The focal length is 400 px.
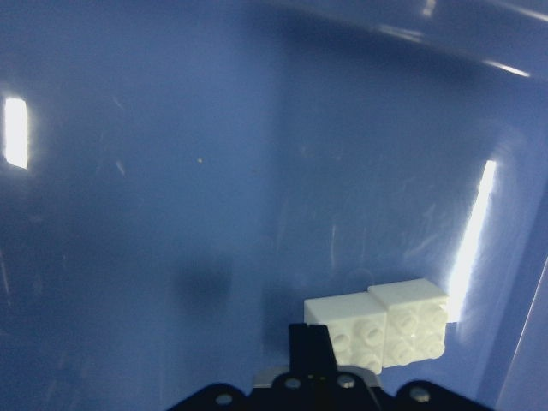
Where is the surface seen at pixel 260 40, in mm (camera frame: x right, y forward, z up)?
(-6, 147, 62)

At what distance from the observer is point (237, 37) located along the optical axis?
14.4 centimetres

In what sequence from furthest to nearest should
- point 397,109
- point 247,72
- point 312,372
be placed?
point 397,109 → point 247,72 → point 312,372

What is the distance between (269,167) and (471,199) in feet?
0.338

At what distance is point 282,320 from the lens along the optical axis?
182mm

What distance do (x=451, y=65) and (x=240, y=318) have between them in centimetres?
14.3

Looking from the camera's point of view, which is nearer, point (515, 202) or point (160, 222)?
point (160, 222)

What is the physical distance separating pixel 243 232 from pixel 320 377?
0.067m

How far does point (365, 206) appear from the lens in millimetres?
178

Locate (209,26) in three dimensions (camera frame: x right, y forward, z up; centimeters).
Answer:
(-2.4, 14.1, 6.4)

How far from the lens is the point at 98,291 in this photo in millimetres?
156

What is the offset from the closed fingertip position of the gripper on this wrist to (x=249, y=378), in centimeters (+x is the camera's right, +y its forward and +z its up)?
(-2.5, 2.5, -2.3)

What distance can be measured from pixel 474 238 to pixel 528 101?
0.228ft

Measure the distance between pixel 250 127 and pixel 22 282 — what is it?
0.103m

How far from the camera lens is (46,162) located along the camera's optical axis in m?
0.139

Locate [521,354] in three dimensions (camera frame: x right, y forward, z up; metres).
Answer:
(0.141, 0.228, -0.085)

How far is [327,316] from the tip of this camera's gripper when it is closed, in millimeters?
16

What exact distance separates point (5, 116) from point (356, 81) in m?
0.128

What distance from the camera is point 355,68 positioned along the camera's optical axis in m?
0.159

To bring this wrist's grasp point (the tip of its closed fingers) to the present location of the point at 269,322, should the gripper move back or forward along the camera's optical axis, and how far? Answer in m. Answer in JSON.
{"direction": "forward", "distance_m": 0.020}

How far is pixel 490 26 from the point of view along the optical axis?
161mm

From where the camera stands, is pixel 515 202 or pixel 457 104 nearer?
pixel 457 104

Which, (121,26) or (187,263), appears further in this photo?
(187,263)

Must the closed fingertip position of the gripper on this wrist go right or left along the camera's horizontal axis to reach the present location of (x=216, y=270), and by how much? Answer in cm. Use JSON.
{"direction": "left", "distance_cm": 3.8}

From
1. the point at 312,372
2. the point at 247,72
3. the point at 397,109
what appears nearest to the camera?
the point at 312,372

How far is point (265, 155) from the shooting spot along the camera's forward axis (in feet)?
0.522

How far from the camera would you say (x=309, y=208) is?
0.170 meters
